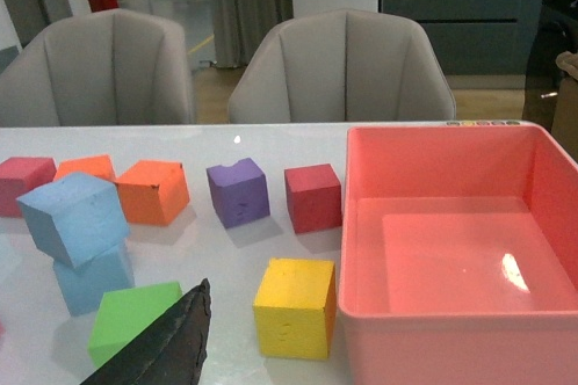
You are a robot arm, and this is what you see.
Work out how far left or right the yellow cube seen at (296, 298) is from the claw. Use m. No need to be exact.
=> Looks like 0.05 m to the left.
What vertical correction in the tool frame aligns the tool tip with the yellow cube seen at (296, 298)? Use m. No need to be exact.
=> Move 0.20 m down.
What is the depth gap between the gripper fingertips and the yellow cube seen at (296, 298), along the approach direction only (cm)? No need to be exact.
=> About 21 cm along the axis.
